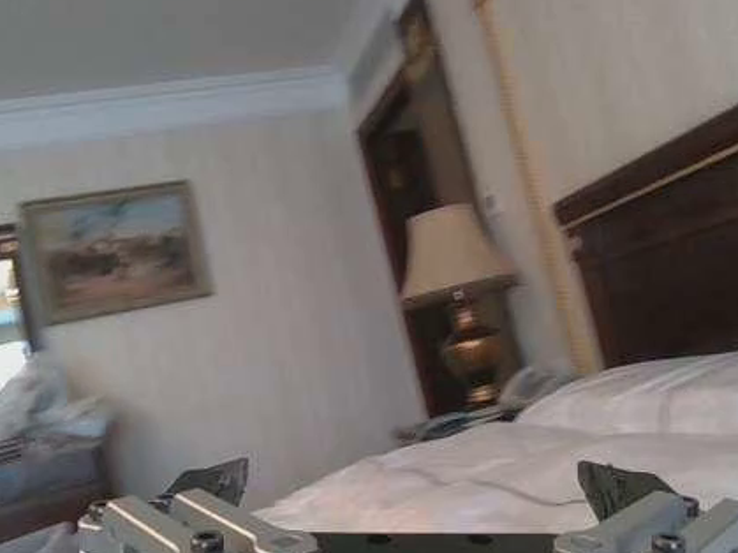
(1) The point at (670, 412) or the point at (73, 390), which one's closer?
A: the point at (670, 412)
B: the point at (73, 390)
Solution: A
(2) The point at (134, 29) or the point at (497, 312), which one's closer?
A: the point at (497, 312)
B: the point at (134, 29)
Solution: A
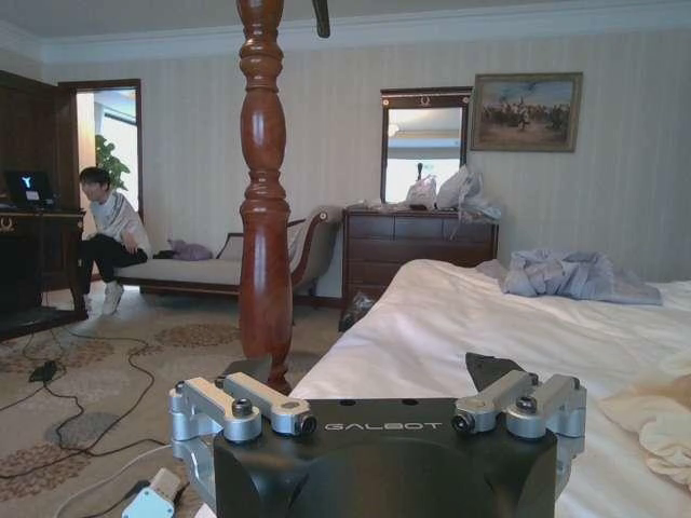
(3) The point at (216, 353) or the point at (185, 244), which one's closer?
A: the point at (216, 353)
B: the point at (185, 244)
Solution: A
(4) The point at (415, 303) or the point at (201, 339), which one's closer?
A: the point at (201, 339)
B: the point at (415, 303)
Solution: B
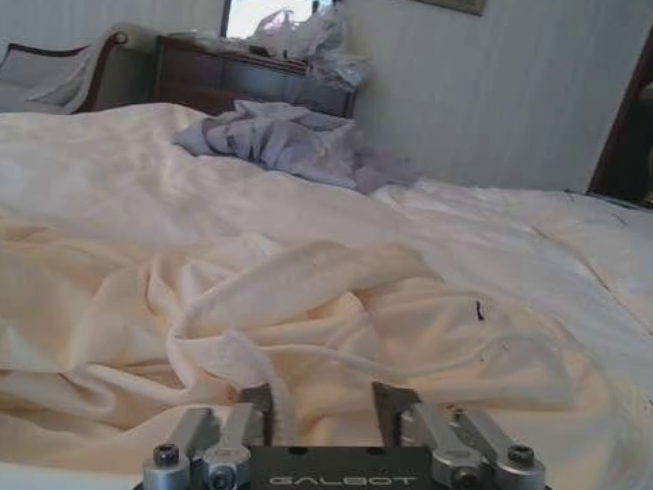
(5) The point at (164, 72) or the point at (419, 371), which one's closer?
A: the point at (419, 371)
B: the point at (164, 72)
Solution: A
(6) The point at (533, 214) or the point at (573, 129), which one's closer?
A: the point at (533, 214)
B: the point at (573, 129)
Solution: A
